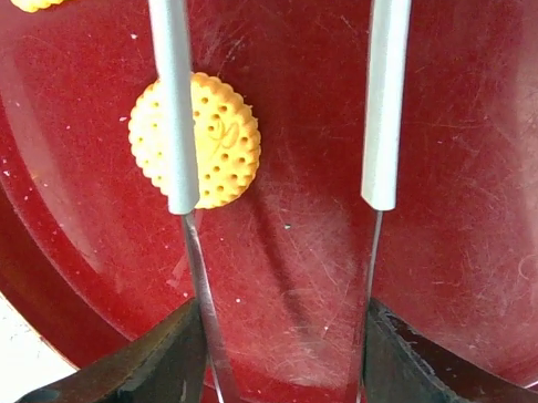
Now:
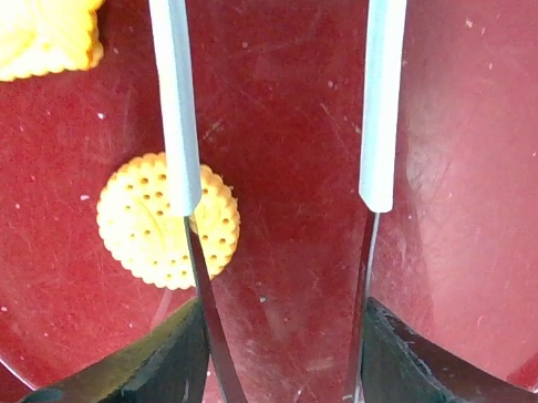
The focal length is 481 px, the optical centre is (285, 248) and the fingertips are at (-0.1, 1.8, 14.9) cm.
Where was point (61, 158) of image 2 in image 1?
[102, 81]
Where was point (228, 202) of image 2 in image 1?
[247, 120]
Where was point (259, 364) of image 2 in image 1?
[283, 296]
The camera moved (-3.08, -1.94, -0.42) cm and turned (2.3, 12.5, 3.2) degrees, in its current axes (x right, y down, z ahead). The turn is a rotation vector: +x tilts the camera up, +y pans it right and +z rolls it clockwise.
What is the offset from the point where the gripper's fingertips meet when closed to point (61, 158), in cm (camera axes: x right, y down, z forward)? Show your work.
Match in image 1: (102, 81)
Lens distortion: small
With the camera's turn undone = (102, 81) rotated by (-2.3, -12.5, -3.2) degrees = (-38, 99)
Shift in x = -38 - 61 = -99 px
Pixels from centre = -38 - 285 = -323 px
Depth = (focal length * move right - pixels from centre * move ahead) / shift = (481 * (-3.08) - (-323) * (-0.42)) / (-99) = (-1481.48 - 135.66) / (-99) = -1617.14 / (-99) = 16.3 cm
Right of the camera = (x - centre x) * depth / focal length = (61 - 285) * 16.3 / 481 = -7.6 cm
Down from the camera = (y - centre y) * depth / focal length = (158 - 248) * 16.3 / 481 = -3.0 cm
From the fingertips = (right, down, depth) - fingertips = (-7.6, -3.0, 16.3) - (-0.1, 1.8, 14.9) = (-7.5, -4.8, 1.4) cm
If I closed now, would that point be between the fingertips? no
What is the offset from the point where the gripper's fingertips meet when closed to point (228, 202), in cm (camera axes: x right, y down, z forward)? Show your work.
Match in image 1: (247, 120)
Lens distortion: small
With the camera's turn undone = (247, 120) rotated by (-2.3, -12.5, -3.2) degrees = (132, 141)
Shift in x = 132 - 228 = -96 px
Pixels from centre = 132 - 285 = -153 px
Depth = (focal length * move right - pixels from centre * move ahead) / shift = (481 * (-3.08) - (-153) * (-0.42)) / (-96) = (-1481.48 - 64.26) / (-96) = -1545.74 / (-96) = 16.1 cm
Right of the camera = (x - centre x) * depth / focal length = (228 - 285) * 16.1 / 481 = -1.9 cm
Down from the camera = (y - centre y) * depth / focal length = (202 - 248) * 16.1 / 481 = -1.5 cm
From the fingertips = (right, down, depth) - fingertips = (-1.9, -1.5, 16.1) - (-0.1, 1.8, 14.9) = (-1.8, -3.3, 1.2) cm
If I closed now, would that point be between the fingertips? no
